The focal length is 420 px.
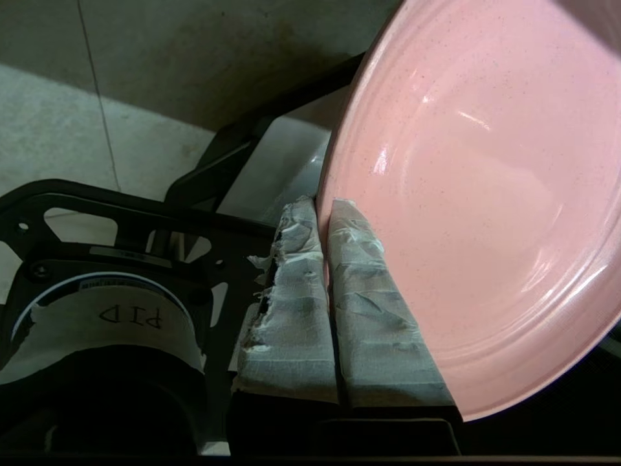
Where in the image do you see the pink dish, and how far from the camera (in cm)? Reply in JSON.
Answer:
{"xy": [505, 193], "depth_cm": 19.9}

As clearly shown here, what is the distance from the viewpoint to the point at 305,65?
0.642 m

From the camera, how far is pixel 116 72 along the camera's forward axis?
56.0 centimetres

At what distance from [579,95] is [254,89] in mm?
508

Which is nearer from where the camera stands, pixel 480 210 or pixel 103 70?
pixel 480 210

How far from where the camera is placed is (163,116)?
23.80 inches

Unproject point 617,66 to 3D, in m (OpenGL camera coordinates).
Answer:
(0.134, 0.072, -0.190)

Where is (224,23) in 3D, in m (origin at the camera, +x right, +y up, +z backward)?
(-0.120, 0.291, -0.580)

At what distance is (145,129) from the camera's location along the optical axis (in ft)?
1.982

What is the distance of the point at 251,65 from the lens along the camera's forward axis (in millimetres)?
615

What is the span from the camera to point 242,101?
2.084ft

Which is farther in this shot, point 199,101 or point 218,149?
point 199,101

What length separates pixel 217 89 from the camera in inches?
24.15

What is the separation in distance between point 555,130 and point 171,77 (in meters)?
0.527

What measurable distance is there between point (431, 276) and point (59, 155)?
0.582 m

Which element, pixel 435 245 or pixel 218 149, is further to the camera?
pixel 218 149

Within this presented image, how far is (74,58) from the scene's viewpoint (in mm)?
537

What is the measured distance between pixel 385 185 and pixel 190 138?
523 millimetres
